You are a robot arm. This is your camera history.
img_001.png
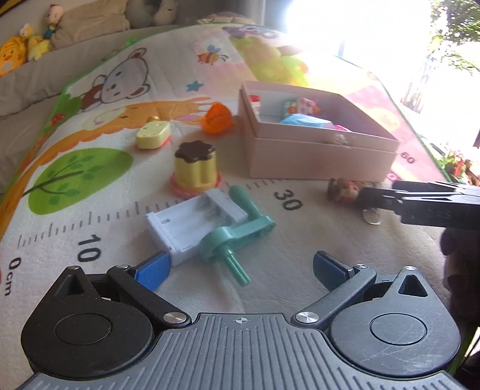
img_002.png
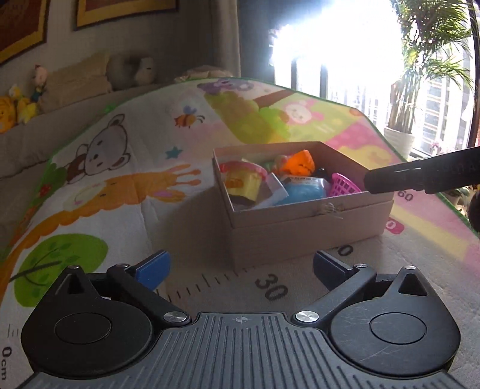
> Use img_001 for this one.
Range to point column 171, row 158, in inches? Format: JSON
{"value_in": 10.8}
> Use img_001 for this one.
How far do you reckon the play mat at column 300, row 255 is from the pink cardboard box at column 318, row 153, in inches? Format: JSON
{"value_in": 4.7}
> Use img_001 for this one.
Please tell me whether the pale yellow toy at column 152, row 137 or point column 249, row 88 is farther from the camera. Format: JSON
{"value": "point column 249, row 88"}
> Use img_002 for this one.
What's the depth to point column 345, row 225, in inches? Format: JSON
{"value_in": 8.7}
